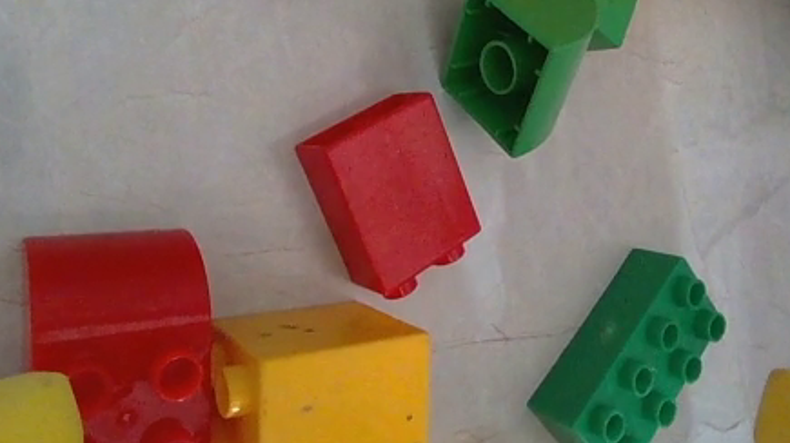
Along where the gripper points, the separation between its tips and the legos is 3 in.
